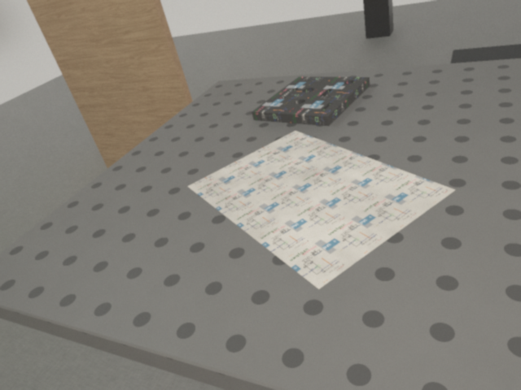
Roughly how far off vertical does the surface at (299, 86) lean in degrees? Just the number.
89

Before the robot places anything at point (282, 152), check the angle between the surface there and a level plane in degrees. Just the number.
0

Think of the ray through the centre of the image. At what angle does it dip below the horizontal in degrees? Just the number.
32

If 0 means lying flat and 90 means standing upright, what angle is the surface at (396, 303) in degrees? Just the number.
0

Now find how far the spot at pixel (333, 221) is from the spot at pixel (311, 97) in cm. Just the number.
35.7

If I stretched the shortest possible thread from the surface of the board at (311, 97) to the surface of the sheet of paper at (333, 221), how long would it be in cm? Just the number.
2.5

